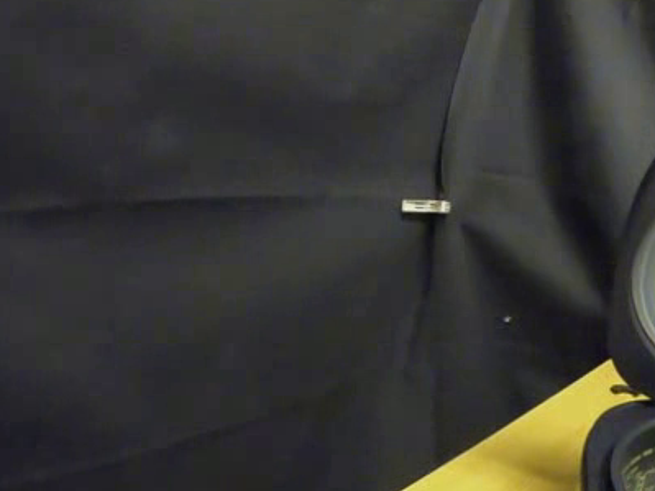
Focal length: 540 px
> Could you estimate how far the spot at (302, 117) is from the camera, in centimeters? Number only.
83.2
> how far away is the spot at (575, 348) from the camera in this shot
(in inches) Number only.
34.6
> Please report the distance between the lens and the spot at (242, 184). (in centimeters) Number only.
79.5
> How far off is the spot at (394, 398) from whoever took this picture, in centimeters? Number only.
105.7
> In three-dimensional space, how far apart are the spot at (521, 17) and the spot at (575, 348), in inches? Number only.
31.4
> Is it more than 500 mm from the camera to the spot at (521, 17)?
Yes
